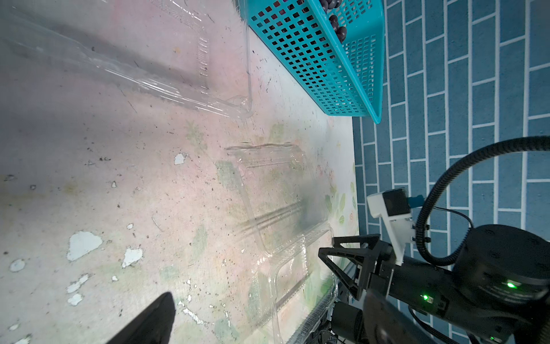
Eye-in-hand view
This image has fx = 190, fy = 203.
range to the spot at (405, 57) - 20.8 in.
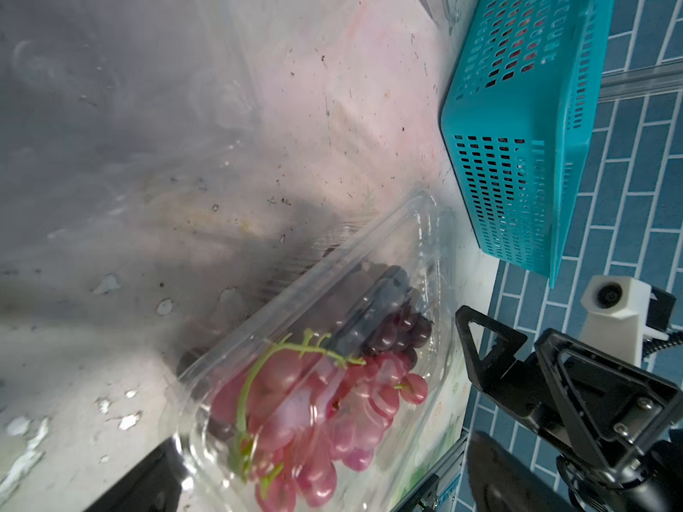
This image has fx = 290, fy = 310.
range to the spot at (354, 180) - 8.3 in.
